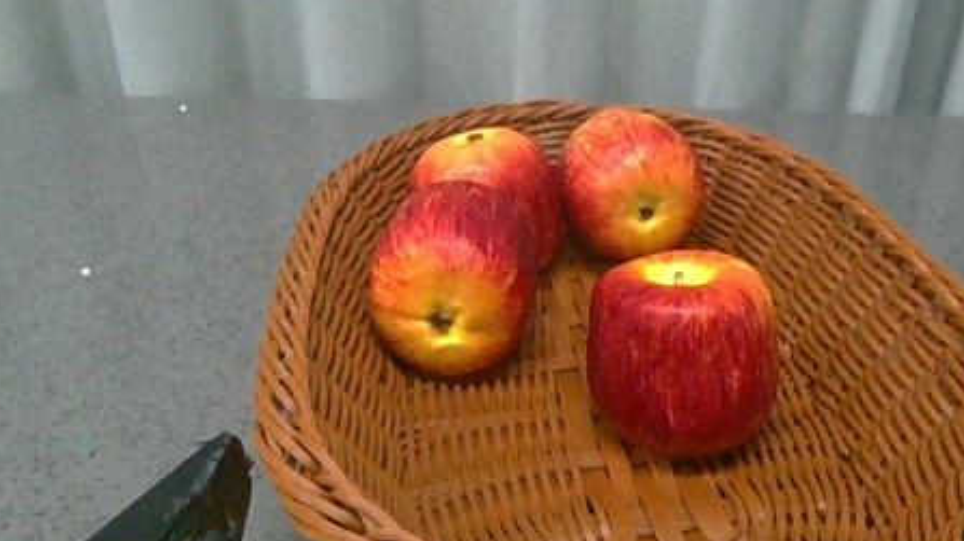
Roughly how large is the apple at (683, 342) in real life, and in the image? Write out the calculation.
Real size ≈ 7.1 cm
Edges: (683, 251), (683, 455)
Apparent size = 455 − 251 = 204 px
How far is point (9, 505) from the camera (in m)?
0.295
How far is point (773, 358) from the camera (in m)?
0.281
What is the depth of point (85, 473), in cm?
30.9
